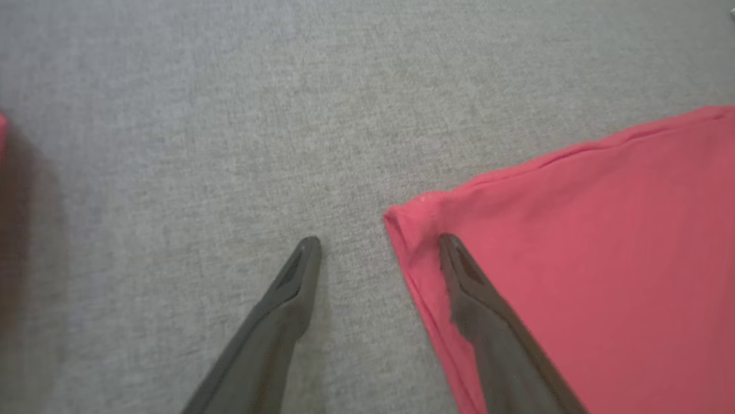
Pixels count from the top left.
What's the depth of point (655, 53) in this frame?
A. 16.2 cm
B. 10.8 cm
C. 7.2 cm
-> A. 16.2 cm
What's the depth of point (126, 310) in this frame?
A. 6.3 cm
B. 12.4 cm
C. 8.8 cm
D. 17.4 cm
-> C. 8.8 cm
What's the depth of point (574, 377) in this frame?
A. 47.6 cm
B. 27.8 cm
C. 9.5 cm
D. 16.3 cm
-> C. 9.5 cm
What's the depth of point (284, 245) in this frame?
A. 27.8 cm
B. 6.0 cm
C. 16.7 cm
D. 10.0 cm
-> D. 10.0 cm
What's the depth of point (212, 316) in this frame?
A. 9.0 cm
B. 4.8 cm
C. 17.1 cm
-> A. 9.0 cm
